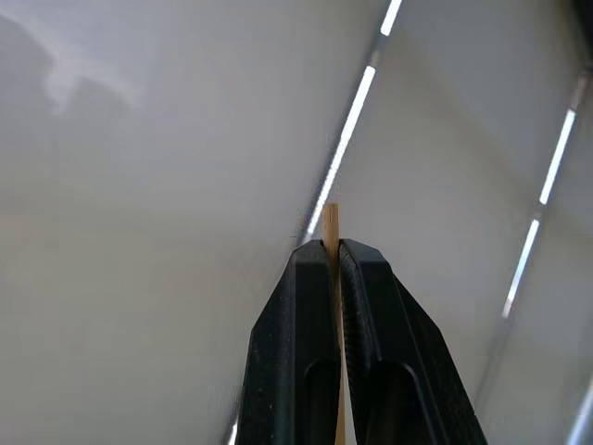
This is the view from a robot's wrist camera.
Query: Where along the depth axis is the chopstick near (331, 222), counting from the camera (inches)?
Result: Around 4.2 inches.
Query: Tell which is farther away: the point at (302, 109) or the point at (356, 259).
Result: The point at (302, 109).
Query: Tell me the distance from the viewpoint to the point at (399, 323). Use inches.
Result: Around 2.6 inches.
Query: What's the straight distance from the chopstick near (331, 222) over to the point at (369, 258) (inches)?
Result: Around 1.1 inches.
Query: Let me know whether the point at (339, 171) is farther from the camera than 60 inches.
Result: No.
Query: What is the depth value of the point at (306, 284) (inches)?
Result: Around 2.9 inches.
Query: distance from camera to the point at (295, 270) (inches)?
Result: Around 3.0 inches.
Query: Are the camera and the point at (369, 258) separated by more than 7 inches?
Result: No.
